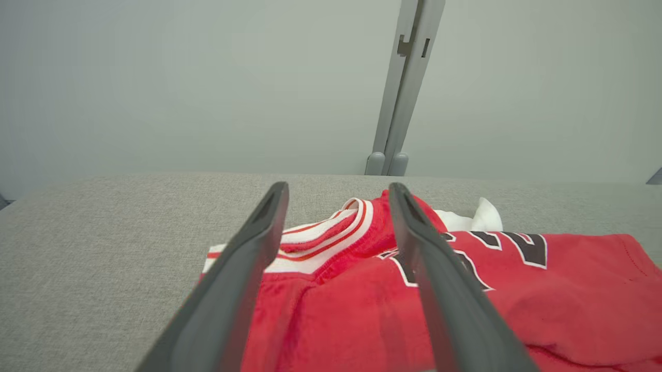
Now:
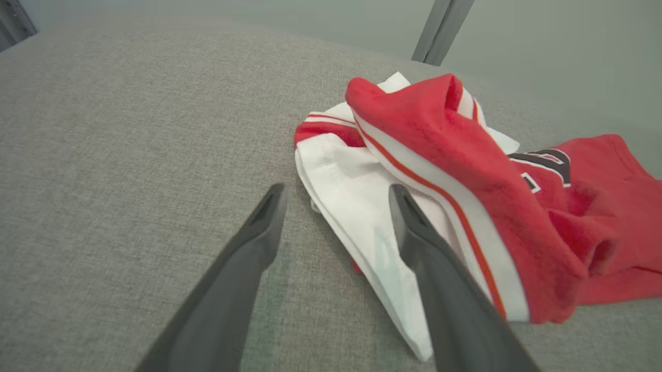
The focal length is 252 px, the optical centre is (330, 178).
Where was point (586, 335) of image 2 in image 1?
out of view
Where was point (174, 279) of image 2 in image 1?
out of view
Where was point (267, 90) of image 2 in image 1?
hidden
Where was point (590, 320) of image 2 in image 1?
out of view
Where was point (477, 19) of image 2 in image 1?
[424, 108]
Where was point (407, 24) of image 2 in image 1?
[360, 123]
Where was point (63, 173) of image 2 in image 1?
out of view
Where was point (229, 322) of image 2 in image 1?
on the gripper
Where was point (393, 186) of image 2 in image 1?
moved
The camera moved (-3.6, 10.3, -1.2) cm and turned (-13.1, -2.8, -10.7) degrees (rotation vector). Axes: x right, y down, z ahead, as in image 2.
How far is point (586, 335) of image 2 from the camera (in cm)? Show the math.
In image 1: out of view, so can't triangulate
Depth by eye ≈ 13.3 cm
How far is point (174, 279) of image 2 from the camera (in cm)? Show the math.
In image 1: out of view, so can't triangulate
Depth by eye ≈ 12.0 cm
